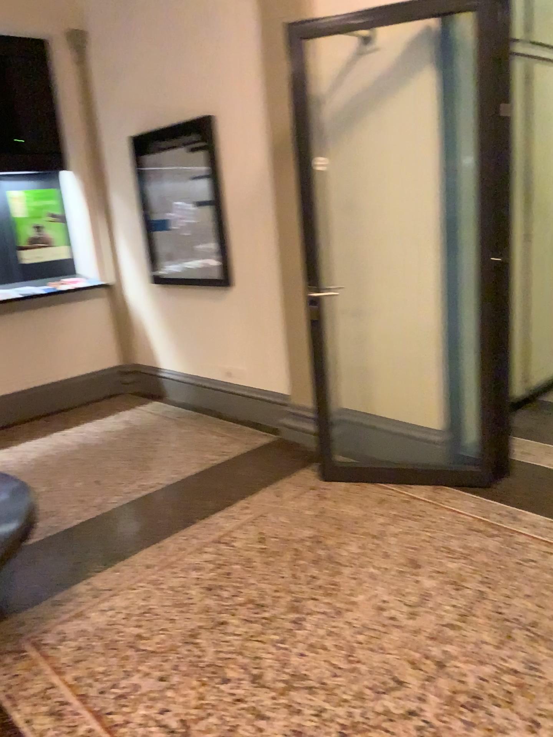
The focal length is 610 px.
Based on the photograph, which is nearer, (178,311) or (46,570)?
(46,570)

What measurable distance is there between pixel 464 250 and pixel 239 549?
5.73 ft

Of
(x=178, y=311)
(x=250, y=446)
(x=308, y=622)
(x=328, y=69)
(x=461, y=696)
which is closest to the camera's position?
(x=461, y=696)

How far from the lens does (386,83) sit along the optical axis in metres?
3.04

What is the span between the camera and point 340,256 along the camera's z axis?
3514 mm

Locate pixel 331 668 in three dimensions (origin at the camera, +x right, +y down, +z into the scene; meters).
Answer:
(0.18, 0.99, 1.98)

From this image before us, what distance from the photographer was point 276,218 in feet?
11.9

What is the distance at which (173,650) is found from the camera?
6.98ft

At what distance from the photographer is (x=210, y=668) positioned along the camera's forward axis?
2.03 metres

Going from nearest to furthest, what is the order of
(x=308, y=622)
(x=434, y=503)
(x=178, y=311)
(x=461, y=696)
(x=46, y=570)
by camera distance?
(x=461, y=696), (x=308, y=622), (x=46, y=570), (x=434, y=503), (x=178, y=311)

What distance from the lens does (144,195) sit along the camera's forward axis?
4.74m

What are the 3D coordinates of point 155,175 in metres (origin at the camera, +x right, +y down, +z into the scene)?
(-0.89, -1.37, 4.55)

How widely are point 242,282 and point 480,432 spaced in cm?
188

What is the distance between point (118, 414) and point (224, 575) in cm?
254

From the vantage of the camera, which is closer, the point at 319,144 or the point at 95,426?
the point at 319,144

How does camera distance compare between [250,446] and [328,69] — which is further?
[250,446]

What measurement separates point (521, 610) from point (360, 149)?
2.31 meters

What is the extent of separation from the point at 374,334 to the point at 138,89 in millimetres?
2620

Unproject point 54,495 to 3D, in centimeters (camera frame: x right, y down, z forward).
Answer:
(-124, 76, 344)

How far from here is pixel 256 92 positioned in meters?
3.65

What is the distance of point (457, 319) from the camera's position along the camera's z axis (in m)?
3.09

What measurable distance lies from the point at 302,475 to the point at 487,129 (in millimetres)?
1990

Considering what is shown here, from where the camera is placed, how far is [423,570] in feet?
8.05
